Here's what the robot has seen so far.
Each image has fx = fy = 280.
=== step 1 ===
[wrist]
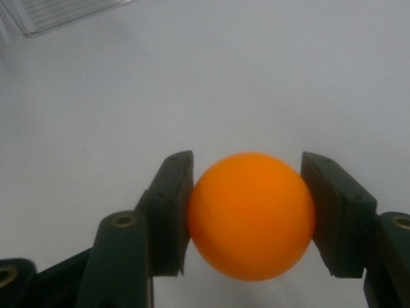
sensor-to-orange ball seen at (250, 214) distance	6.9 cm
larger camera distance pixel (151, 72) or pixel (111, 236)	pixel (151, 72)
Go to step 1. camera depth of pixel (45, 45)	24.9 cm
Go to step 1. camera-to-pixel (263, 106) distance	19.9 cm
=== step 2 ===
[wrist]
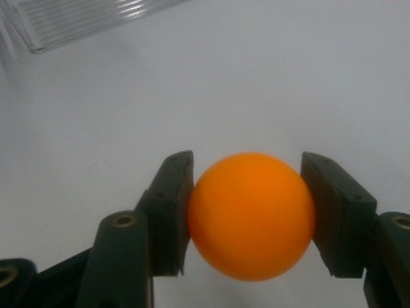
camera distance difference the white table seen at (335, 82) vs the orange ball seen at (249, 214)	15.3 cm
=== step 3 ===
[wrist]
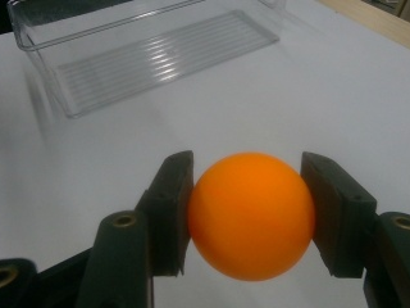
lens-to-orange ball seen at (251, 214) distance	6.8 cm
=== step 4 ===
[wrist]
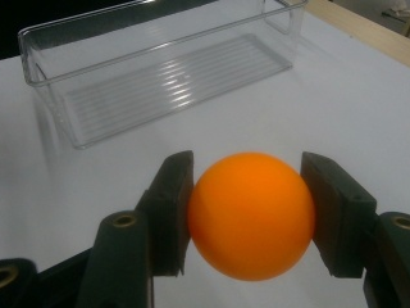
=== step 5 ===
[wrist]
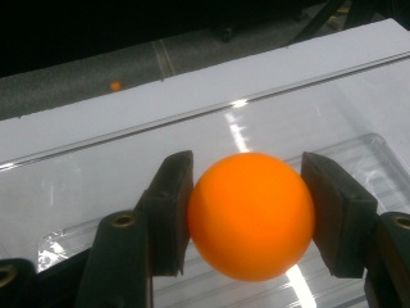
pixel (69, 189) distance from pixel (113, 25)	104.2 cm
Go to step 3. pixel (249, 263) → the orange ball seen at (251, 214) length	1.4 cm
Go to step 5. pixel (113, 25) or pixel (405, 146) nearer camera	pixel (405, 146)
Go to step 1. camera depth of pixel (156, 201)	7.0 cm
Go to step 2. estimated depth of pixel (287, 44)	25.4 cm
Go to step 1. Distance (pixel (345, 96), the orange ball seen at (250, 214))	17.0 cm
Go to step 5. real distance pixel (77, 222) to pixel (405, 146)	23.2 cm
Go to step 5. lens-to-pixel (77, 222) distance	18.6 cm
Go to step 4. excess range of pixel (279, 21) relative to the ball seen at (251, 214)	19.4 cm
